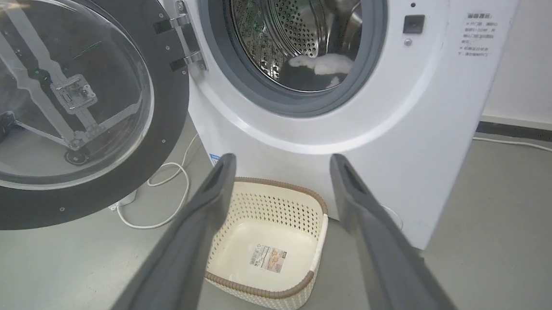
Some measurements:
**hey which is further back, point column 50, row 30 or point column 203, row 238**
point column 50, row 30

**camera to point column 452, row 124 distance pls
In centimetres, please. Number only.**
32.0

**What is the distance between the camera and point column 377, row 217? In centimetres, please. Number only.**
7.7

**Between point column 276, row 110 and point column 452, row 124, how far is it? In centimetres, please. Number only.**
30.7

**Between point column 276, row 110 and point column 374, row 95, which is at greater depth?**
point column 276, row 110

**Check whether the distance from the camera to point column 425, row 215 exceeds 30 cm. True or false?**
true

